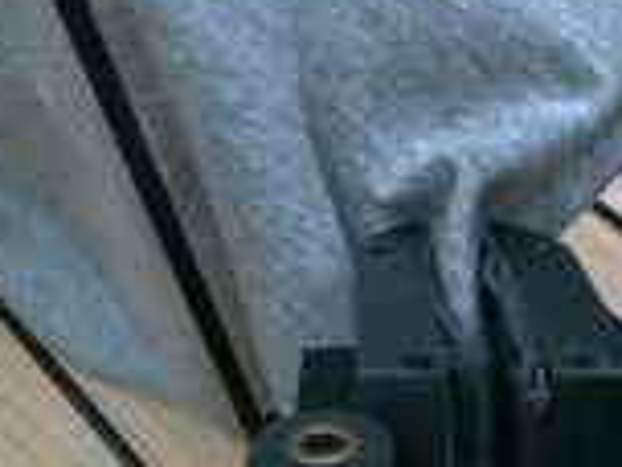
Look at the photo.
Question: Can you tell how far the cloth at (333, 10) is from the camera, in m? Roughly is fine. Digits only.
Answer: 0.11

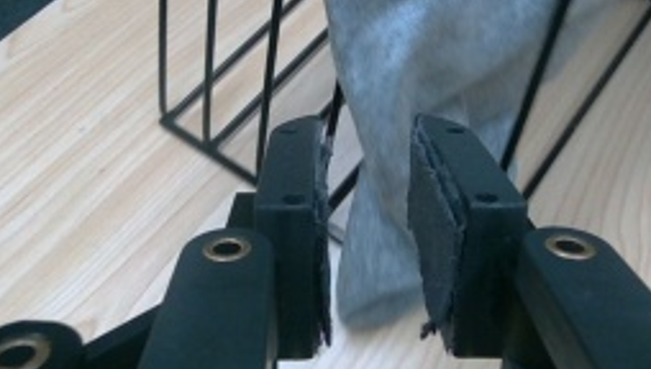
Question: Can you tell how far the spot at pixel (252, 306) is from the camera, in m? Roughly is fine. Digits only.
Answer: 0.06

